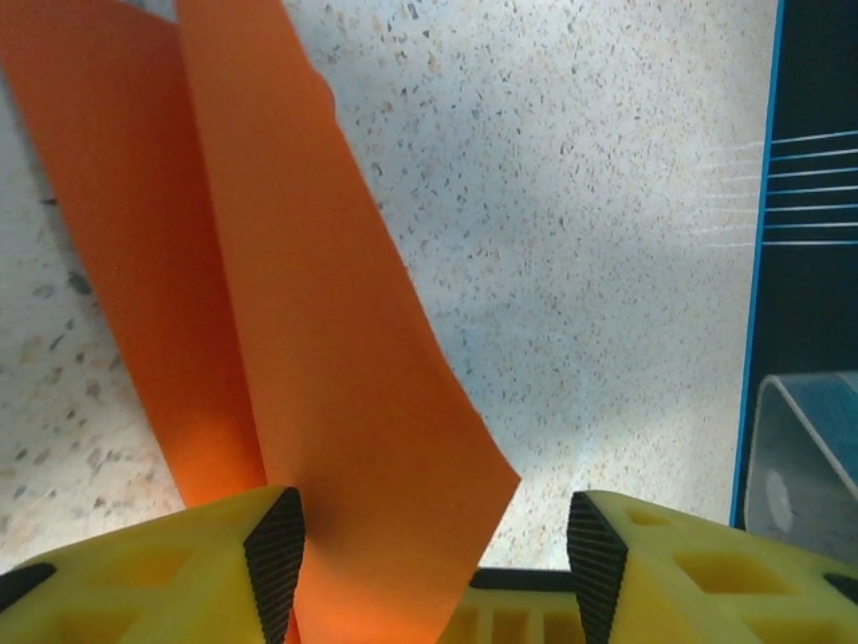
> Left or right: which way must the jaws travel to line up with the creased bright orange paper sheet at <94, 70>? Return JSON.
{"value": "left"}
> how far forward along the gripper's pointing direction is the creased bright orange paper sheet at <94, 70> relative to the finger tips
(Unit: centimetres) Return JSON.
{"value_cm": 4.3}
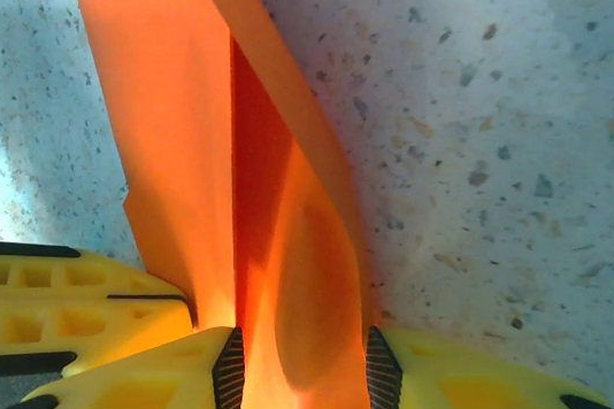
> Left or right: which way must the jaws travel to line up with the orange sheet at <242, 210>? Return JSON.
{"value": "left"}
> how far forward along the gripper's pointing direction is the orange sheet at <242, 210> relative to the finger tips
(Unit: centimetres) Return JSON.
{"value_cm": 2.3}
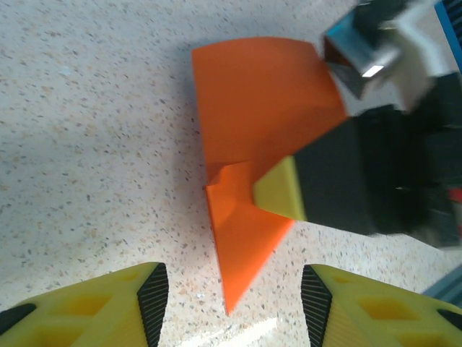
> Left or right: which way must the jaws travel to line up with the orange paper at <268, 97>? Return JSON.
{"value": "right"}
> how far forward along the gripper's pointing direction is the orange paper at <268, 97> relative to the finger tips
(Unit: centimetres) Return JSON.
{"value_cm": 14.7}
